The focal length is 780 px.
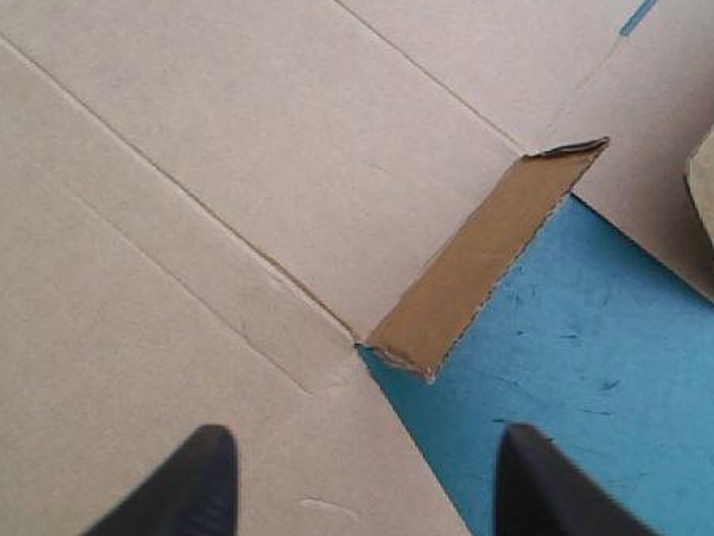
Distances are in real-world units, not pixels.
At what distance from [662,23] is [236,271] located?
0.19m

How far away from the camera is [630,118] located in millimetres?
311

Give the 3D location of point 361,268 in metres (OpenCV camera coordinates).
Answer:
(0.002, 0.000, 0.307)

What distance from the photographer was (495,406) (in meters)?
0.30

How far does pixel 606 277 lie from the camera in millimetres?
305

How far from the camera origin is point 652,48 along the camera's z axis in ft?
1.03

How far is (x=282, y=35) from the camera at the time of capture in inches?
12.49

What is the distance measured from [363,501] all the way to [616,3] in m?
0.22

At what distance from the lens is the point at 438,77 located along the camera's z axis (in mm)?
314

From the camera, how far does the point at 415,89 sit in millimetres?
314

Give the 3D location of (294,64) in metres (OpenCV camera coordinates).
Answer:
(-0.025, -0.082, 0.316)

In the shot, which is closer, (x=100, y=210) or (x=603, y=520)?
(x=603, y=520)

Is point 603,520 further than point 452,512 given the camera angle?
No

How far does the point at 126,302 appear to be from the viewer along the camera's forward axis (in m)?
0.31

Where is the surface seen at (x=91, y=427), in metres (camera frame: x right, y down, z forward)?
(-0.102, 0.061, 0.302)

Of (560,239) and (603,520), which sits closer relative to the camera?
(603,520)

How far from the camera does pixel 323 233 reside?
0.31m

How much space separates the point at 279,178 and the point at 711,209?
0.512 ft

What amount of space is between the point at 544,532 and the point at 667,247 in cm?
24.0

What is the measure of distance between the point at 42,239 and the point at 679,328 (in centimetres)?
25.0

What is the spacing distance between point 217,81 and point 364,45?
6.1 centimetres
